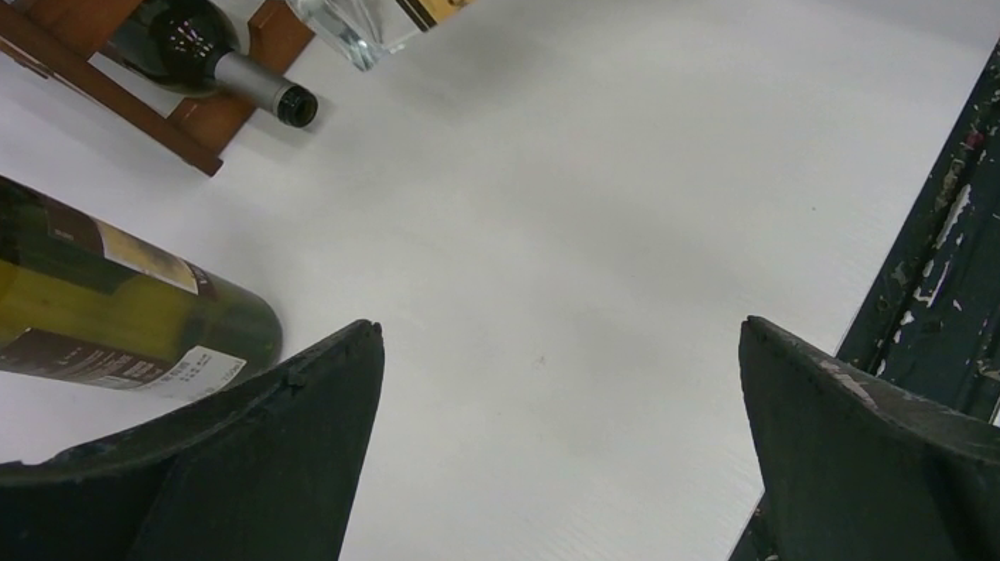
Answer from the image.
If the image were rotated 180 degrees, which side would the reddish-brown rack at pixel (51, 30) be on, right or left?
right
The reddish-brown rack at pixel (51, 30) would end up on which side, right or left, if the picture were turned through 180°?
right
